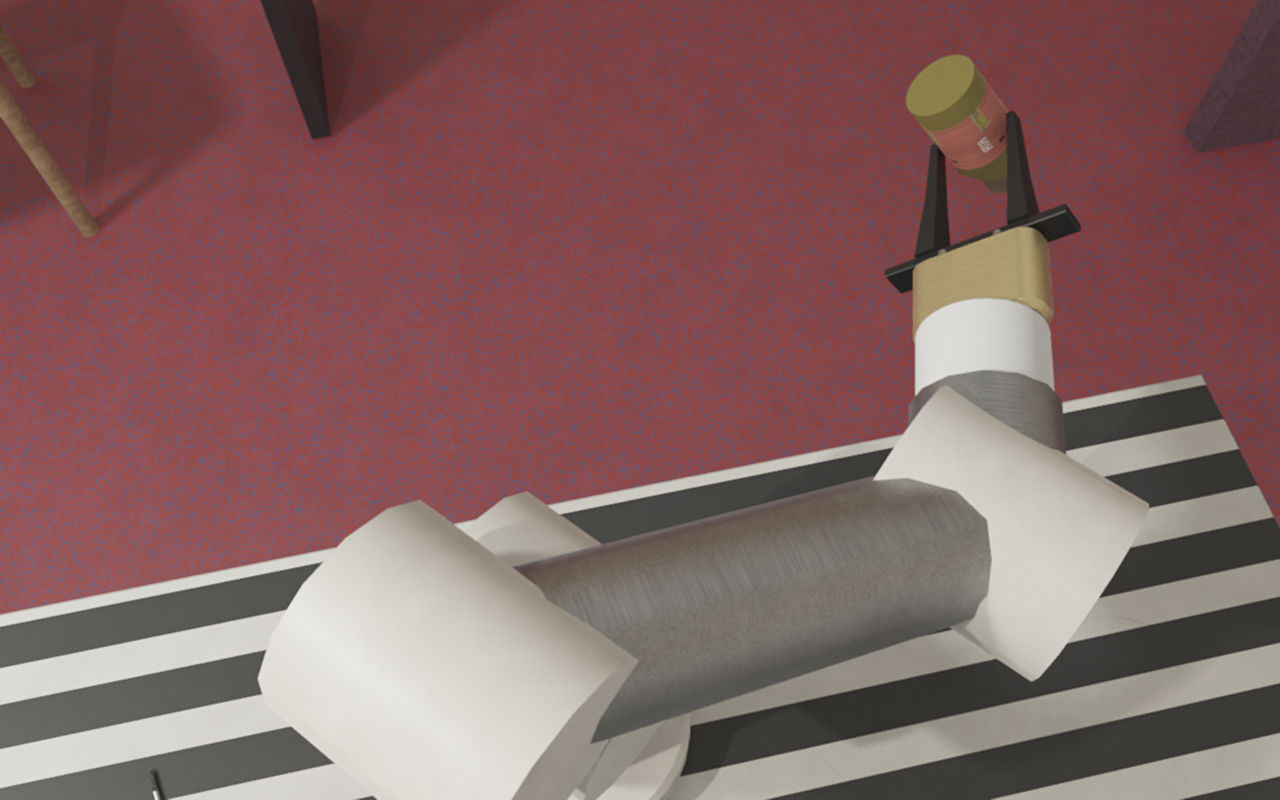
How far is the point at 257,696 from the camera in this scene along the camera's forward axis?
751mm

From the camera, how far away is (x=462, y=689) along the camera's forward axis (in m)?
0.431

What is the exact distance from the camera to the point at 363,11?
2.219 meters

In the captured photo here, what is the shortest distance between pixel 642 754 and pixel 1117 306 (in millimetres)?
1451

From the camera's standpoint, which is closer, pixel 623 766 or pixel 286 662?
pixel 286 662

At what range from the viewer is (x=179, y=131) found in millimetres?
2083

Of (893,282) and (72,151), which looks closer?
(893,282)

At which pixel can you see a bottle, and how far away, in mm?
(963, 119), 712 mm

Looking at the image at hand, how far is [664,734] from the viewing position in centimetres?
70.2

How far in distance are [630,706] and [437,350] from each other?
143.3 centimetres

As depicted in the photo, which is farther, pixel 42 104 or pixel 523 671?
pixel 42 104

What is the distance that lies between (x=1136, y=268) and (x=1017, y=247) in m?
1.399

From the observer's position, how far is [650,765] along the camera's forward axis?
0.694 m

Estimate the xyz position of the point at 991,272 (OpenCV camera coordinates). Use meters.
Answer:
(0.194, -0.071, 0.662)

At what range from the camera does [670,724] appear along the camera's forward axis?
0.705 m

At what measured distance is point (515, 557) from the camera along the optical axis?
0.552 m

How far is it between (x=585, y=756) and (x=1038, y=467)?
0.251 metres

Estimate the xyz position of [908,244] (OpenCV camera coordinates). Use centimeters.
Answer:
(43.7, -25.3, 194.9)
